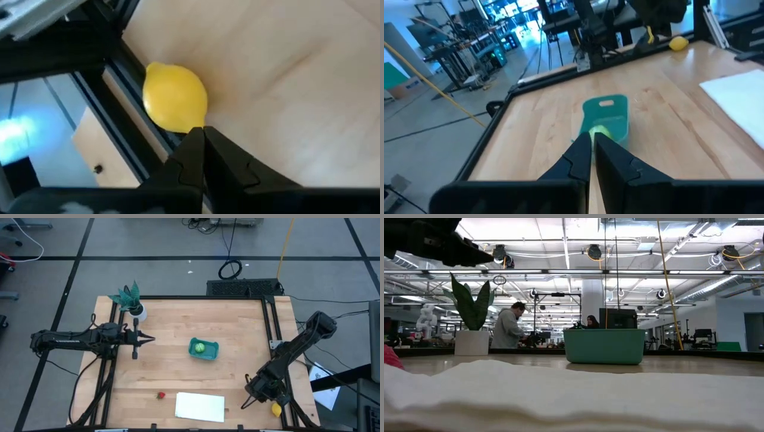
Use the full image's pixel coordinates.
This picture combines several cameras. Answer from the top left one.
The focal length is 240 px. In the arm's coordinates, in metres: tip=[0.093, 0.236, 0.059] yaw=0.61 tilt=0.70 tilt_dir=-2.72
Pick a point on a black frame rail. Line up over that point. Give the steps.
Black frame rail: pixel (125, 86)
Where the gripper would land: (259, 105)
Error right in the image ≈ -0.114 m
Error up in the image ≈ 0.001 m
Image right, in the arm's axes = (cos(yaw), sin(yaw)) = (cos(0.61), sin(0.61)) = (0.820, 0.573)
Image up, in the arm's axes = (-sin(yaw), cos(yaw)) = (-0.573, 0.820)
Move = error right × image right + error up × image up = -0.114 × (0.820, 0.573) + 0.001 × (-0.573, 0.820) = (-0.094, -0.065) m
Goal = tip + move = (0.093, 0.236) + (-0.094, -0.065) = (-0.001, 0.171) m
Distance to move = √((-0.094)² + (-0.065)²) = 0.114 m
Lined up before moving (within 0.02 m)? 0.114 ≥ 0.02, so no
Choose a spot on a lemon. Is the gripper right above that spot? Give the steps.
Lemon: pixel (175, 98)
Where the gripper would land: (259, 105)
Error right in the image ≈ -0.047 m
Error up in the image ≈ 0.002 m
Image right, in the arm's axes = (cos(yaw), sin(yaw)) = (cos(0.61), sin(0.61)) = (0.820, 0.573)
Image up, in the arm's axes = (-sin(yaw), cos(yaw)) = (-0.573, 0.820)
Move = error right × image right + error up × image up = -0.047 × (0.820, 0.573) + 0.002 × (-0.573, 0.820) = (-0.040, -0.025) m
Goal = tip + move = (0.093, 0.236) + (-0.040, -0.025) = (0.053, 0.211) m
Distance to move = √((-0.040)² + (-0.025)²) = 0.047 m
Lined up (within 0.02 m)? 0.047 ≥ 0.02, so no
